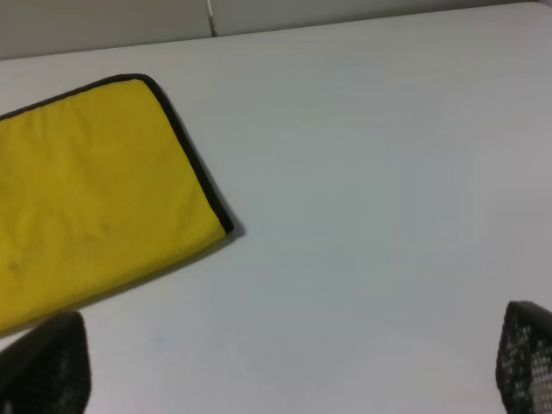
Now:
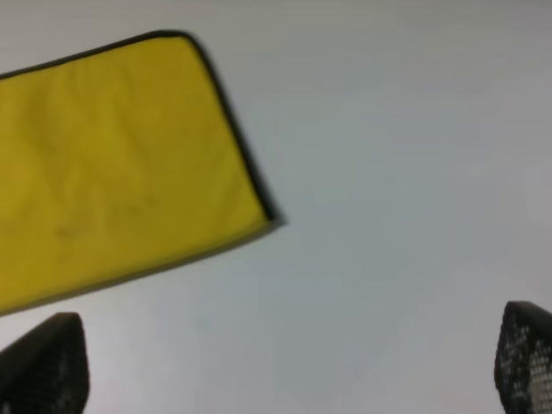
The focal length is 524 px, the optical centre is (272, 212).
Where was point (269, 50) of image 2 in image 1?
[221, 85]
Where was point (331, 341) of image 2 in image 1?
[298, 340]
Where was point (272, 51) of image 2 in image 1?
[223, 86]
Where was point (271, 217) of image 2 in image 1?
[228, 228]
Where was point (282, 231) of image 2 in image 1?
[241, 242]
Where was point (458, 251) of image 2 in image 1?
[418, 241]
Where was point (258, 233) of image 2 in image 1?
[217, 246]
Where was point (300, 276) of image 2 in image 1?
[262, 281]
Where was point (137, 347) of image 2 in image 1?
[94, 369]
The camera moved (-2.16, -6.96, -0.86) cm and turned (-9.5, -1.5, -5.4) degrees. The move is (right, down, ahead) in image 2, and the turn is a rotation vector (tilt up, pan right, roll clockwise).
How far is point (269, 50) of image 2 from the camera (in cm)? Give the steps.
Match in image 1: (221, 85)
Lens distortion: small
Without the rotation = (221, 85) rotated by (9.5, 1.5, 5.4) degrees = (249, -15)
Shift in y = -15 - 50 = -65 px
Pixels from centre = -15 - 212 = -227 px
Depth = (focal length × move down - pixels from centre × move ahead) / shift = (524 × (-6.96) - (-227) × (-0.86)) / (-65) = (-3647.04 - 195.22) / (-65) = -3842.26 / (-65) = 59.1 cm
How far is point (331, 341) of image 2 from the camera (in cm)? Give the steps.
Match in image 1: (298, 340)
Lens distortion: small
Without the rotation = (298, 340) rotated by (9.5, 1.5, 5.4) degrees = (303, 253)
Shift in y = 253 - 341 = -88 px
Pixels from centre = 253 - 212 = 41 px
Depth = (focal length × move down - pixels from centre × move ahead) / shift = (524 × (-6.96) - 41 × (-0.86)) / (-88) = (-3647.04 - (-35.26)) / (-88) = -3611.78 / (-88) = 41.0 cm
